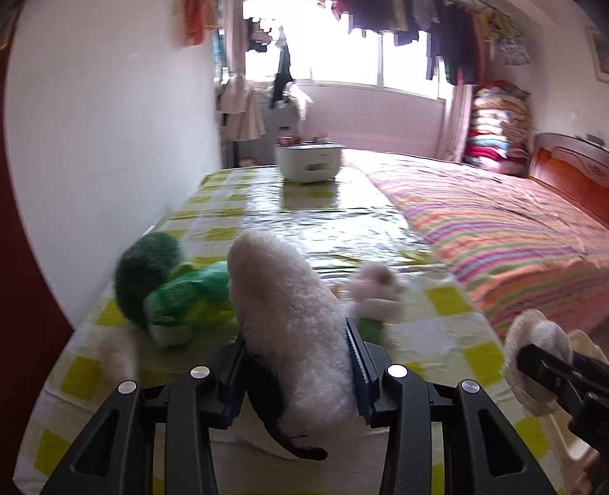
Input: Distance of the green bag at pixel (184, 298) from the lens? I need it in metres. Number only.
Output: 0.17
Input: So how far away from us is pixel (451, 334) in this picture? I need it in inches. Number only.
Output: 9
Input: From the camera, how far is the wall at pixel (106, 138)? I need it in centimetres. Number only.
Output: 46
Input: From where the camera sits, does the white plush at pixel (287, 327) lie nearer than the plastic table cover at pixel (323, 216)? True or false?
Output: true
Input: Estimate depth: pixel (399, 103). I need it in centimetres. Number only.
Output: 232
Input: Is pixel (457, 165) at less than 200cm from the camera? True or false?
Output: true
